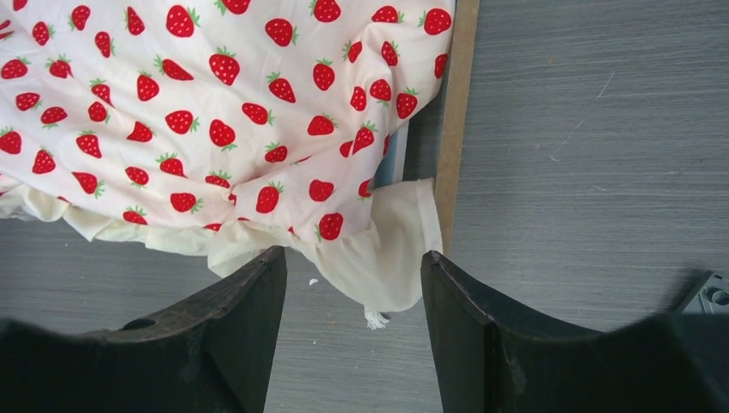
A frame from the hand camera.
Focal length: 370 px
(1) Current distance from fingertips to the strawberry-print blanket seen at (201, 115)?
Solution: 14.4 cm
